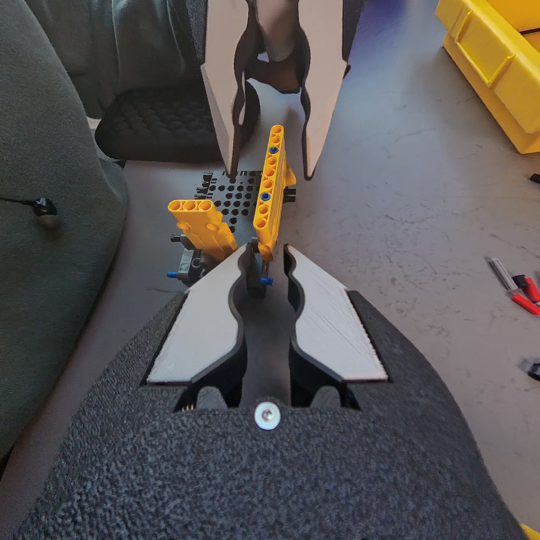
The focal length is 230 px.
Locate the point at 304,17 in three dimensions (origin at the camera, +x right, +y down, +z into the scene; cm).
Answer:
(1.9, -14.0, 12.6)

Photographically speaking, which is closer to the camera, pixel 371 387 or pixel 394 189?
pixel 371 387

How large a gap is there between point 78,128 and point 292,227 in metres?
0.188

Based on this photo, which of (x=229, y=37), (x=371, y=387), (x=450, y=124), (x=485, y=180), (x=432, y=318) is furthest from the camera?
(x=450, y=124)

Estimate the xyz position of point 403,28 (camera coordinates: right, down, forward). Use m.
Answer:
(0.174, -0.314, 0.295)

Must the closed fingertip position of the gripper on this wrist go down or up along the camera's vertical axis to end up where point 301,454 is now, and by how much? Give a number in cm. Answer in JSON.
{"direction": "down", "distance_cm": 5.2}

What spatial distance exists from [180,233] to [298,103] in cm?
20.2

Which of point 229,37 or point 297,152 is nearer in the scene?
point 229,37

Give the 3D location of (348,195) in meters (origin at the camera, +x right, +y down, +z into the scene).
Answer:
(0.069, -0.067, 0.201)

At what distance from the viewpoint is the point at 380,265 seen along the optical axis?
0.172 m

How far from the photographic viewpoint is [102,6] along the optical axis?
0.747 ft

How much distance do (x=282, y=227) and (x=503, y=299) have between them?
0.534 ft

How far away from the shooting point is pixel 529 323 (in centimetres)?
14.6

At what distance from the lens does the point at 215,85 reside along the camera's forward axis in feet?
0.452

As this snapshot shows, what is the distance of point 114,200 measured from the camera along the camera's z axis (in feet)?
0.669

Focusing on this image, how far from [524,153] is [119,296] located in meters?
0.367

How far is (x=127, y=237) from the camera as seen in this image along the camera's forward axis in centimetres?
21.0

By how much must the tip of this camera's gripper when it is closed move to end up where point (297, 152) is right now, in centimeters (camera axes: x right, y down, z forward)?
(2.8, -10.4, 7.5)

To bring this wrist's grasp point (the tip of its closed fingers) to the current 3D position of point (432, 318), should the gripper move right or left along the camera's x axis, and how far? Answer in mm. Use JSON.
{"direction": "right", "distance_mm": 110}

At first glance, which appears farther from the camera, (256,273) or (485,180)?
(485,180)

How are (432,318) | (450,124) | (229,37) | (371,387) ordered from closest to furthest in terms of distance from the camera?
(371,387)
(229,37)
(432,318)
(450,124)

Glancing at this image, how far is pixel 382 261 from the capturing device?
0.174m

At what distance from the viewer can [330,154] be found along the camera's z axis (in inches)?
8.79

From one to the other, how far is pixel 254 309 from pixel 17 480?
0.181 metres

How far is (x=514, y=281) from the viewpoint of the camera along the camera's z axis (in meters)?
0.154

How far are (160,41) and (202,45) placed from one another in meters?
0.159

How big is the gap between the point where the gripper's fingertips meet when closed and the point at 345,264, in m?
0.064
